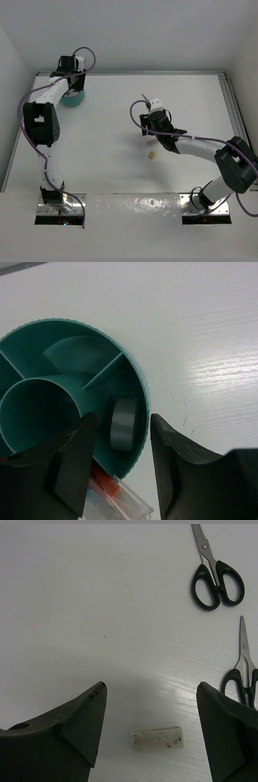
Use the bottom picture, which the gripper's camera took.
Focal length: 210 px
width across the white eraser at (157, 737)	2.0 cm.
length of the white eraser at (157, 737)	5.2 cm.
